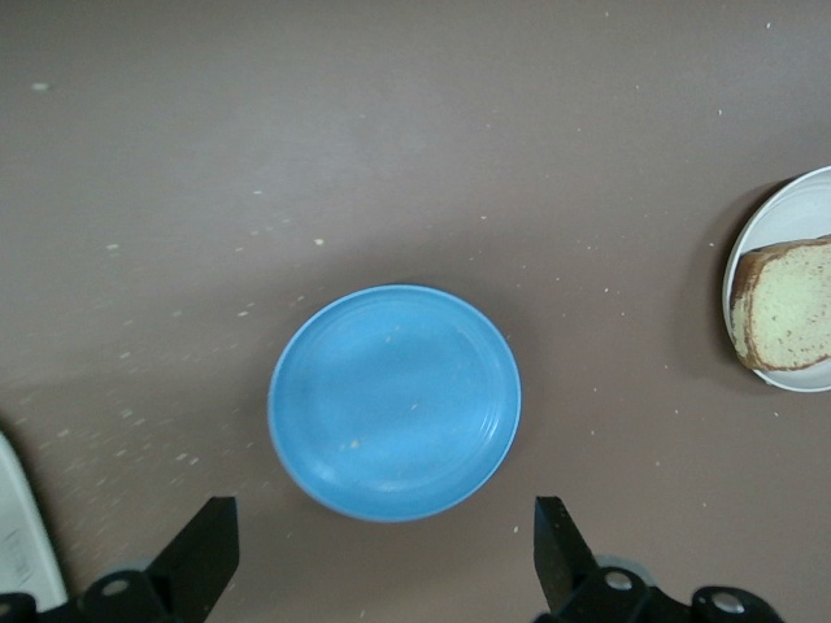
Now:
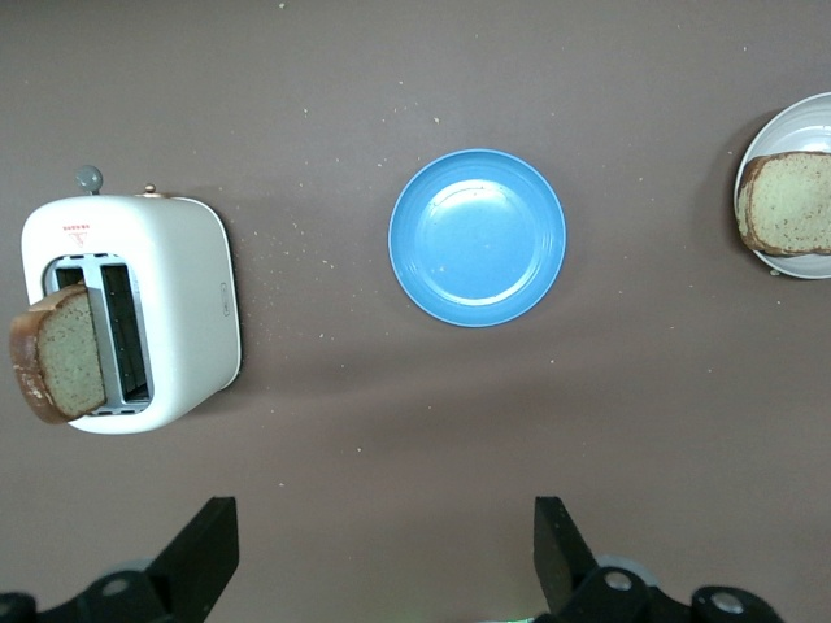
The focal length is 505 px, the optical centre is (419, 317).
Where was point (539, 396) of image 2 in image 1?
[504, 573]
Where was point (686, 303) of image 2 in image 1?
[672, 432]
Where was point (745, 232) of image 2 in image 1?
[745, 354]
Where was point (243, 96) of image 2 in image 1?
[3, 233]
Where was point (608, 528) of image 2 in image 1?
out of view
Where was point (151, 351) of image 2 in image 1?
out of view
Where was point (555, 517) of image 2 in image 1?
on the gripper
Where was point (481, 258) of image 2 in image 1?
[407, 423]
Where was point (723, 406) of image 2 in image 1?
[723, 542]
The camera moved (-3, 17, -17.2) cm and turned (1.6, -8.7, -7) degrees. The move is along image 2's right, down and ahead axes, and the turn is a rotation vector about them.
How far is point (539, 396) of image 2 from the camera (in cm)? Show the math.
Match in image 1: (504, 573)
Lens distortion: small
Without the rotation = (504, 573) rotated by (-1.6, 8.7, 7) degrees = (552, 614)
Shift in y = 614 − 396 = 218 px
Pixels from centre = 614 − 317 = 297 px
Depth = (focal length × move down − pixels from centre × move ahead) / shift = (505 × 17 − 297 × (-17.2)) / 218 = (8585 − (-5108.4)) / 218 = 13693.4 / 218 = 62.8 cm
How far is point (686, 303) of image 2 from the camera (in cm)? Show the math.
Match in image 1: (672, 432)
Lens distortion: small
Without the rotation = (672, 432) rotated by (-1.6, 8.7, 7) degrees = (760, 497)
Shift in y = 497 − 303 = 194 px
Pixels from centre = 497 − 317 = 180 px
Depth = (focal length × move down − pixels from centre × move ahead) / shift = (505 × 17 − 180 × (-17.2)) / 194 = (8585 − (-3096)) / 194 = 11681 / 194 = 60.2 cm
